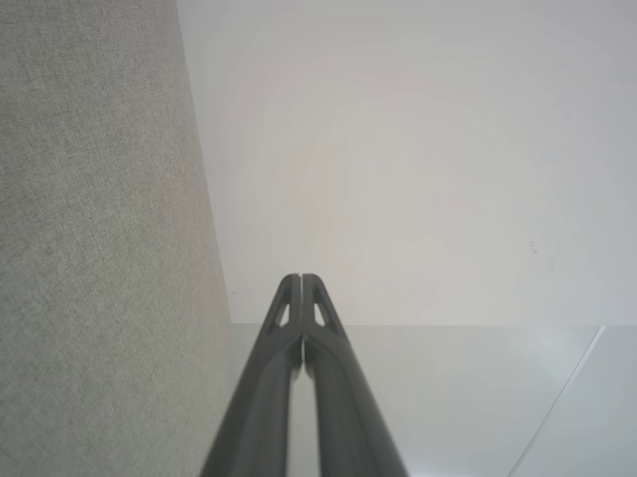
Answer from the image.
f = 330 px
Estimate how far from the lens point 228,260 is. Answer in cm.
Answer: Close to 72 cm.
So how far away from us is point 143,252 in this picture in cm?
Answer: Approximately 25 cm.
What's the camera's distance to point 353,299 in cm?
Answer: 73 cm.
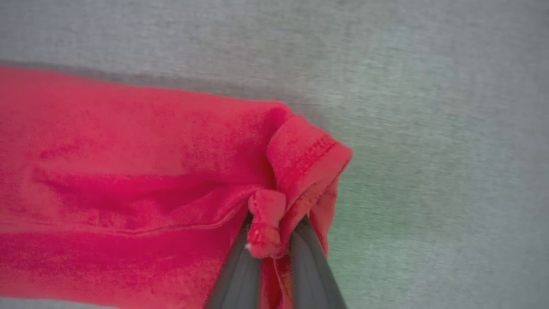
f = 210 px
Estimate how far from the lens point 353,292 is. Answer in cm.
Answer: Close to 11 cm.
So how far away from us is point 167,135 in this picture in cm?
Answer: Approximately 9 cm.
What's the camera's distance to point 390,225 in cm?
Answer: 11 cm.
